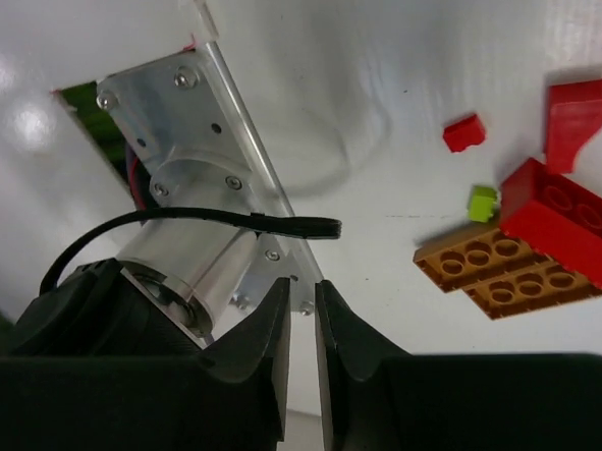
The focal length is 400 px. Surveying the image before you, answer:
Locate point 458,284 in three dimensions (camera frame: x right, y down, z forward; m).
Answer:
(0.090, 0.034, 0.227)

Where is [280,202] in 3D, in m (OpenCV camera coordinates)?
(-0.012, -0.014, 0.248)

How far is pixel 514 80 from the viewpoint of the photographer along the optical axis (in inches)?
6.13

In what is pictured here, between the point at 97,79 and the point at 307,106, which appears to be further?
the point at 97,79

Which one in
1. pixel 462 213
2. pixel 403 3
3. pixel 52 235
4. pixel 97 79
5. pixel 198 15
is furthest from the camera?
pixel 52 235

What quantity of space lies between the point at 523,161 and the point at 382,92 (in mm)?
70

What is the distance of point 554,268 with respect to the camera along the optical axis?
20.0 centimetres

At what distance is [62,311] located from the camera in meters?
0.147

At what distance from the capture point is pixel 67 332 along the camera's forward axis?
0.144m

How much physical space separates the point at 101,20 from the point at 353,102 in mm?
132

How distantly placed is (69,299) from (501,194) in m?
0.188

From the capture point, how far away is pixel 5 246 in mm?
447

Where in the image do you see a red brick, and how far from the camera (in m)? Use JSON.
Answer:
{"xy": [571, 229], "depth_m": 0.158}

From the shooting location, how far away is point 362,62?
0.173 m

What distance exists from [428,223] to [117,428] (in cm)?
20.8

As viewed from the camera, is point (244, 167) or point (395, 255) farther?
point (395, 255)

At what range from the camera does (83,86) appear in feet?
0.768

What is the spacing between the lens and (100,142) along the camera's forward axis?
0.741 ft
